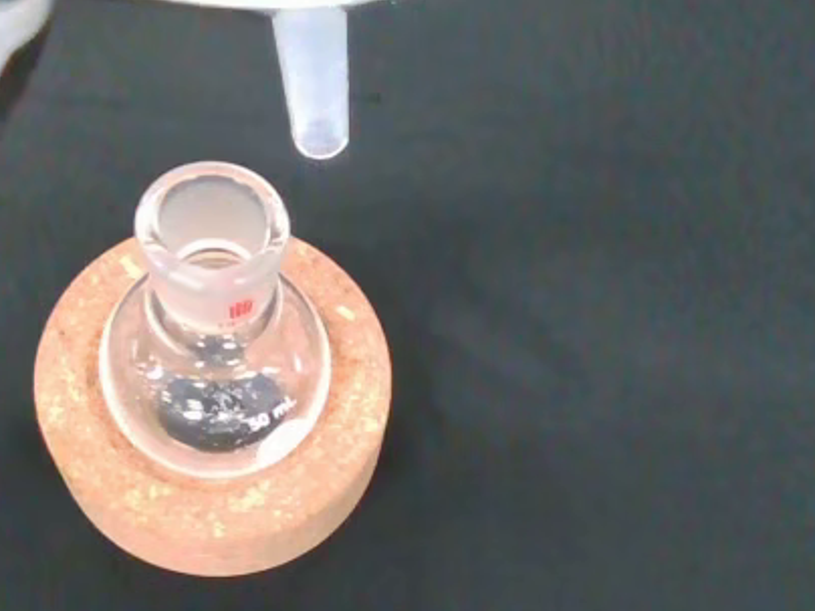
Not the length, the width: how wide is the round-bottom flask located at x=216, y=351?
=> about 0.046 m
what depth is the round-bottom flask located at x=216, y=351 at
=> about 0.242 m
